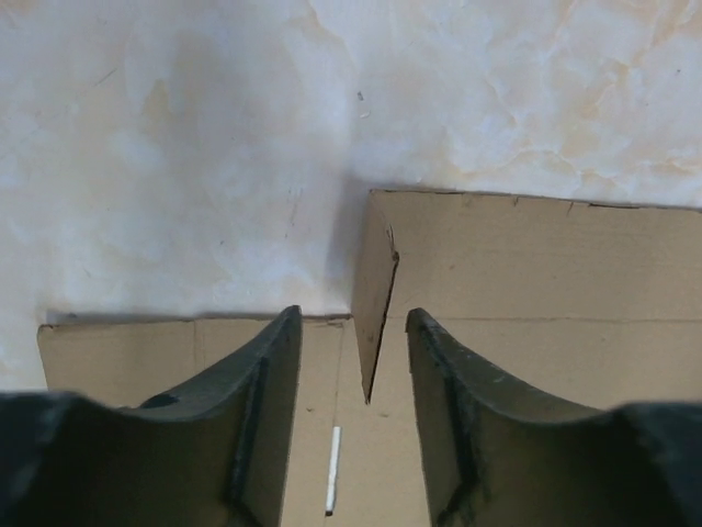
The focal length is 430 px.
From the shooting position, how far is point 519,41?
0.165m

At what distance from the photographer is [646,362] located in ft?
0.770

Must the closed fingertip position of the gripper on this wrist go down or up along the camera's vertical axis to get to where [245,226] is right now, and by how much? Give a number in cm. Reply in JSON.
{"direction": "up", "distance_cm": 3.4}

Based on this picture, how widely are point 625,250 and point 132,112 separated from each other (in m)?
0.224

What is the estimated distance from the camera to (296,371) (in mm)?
137

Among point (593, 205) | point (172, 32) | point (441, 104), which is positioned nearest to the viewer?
point (172, 32)

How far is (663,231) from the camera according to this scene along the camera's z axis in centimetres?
20.6

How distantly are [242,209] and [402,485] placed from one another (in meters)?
0.174

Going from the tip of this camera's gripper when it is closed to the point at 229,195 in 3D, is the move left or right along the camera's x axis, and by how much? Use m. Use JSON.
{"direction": "left", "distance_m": 0.051}

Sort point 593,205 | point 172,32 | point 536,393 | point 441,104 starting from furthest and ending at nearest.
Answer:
point 593,205 > point 441,104 > point 172,32 > point 536,393

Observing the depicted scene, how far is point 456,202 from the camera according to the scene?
0.604 feet

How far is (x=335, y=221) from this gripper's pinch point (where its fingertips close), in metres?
0.048

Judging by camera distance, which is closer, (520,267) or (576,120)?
(576,120)

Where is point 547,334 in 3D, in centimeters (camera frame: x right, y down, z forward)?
(9.7, 3.6, 21.7)

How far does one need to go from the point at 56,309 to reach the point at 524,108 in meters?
0.208

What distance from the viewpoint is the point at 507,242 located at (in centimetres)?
19.5

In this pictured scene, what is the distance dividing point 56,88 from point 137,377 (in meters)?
0.119

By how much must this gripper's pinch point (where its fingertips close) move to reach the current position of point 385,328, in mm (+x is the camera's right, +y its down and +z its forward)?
(13, 11, 51)

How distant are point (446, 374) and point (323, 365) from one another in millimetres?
120

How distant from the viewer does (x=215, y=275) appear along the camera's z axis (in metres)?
0.178

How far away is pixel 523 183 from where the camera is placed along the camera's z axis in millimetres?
186

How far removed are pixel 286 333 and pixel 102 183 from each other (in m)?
0.098

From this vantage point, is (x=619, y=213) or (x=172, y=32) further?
(x=619, y=213)

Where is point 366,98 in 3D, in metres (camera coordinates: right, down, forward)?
(0.004, -0.063, 0.164)

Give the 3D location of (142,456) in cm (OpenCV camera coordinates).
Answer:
(-2.3, 2.1, 4.6)

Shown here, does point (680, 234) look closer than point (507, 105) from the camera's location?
No

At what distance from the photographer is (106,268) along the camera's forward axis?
17.0 cm
